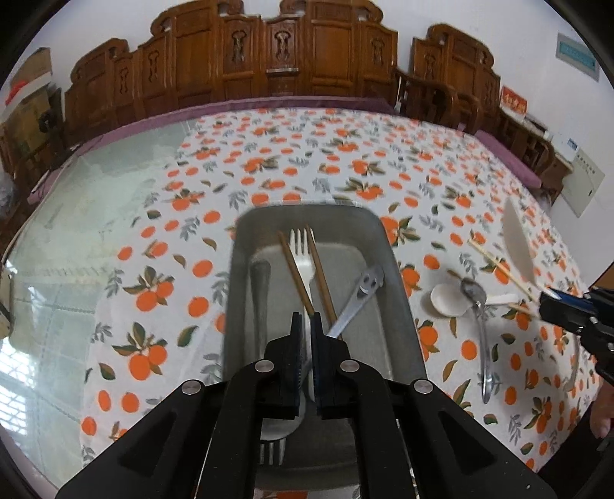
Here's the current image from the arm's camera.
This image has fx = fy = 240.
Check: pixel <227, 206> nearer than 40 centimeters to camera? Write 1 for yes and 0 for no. 1
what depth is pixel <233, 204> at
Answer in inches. around 11.0 inches
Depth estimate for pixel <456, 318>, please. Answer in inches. around 7.8 inches
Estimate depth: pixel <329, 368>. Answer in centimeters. around 8.1 centimeters
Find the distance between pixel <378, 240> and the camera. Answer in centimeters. around 20.0 centimeters
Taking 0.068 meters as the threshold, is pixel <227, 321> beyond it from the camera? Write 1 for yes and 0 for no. 1
